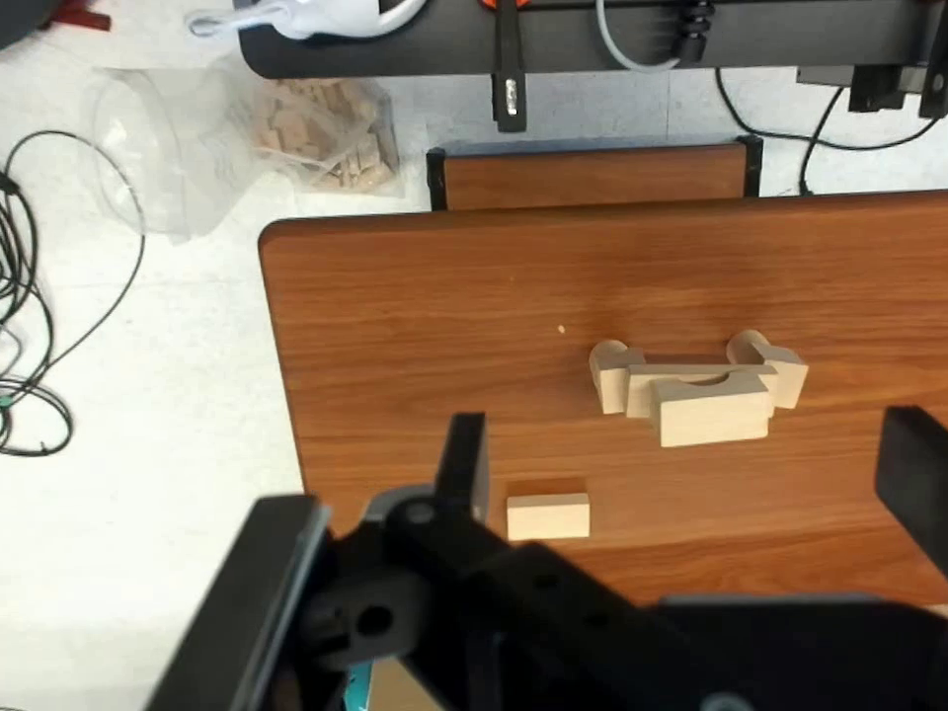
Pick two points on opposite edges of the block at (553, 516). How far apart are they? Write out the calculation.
Physical span ≈ 6.3 cm
Edge pixels: (506, 519), (588, 515)
Apparent span = √((588 - 506)² + (519 - 515)²) = 82 px
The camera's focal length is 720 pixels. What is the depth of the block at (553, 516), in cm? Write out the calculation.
Distance from the camera = focal length · physical span / apparent span = 720 · 6.3 / 82 = 55.3 cm
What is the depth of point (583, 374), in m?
0.530
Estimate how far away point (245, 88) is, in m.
1.092
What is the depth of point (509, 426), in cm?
54.5
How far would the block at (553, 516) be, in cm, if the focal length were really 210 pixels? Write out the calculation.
Distance from the camera = focal length · physical span / apparent span = 210 · 6.3 / 82 = 16.1 cm
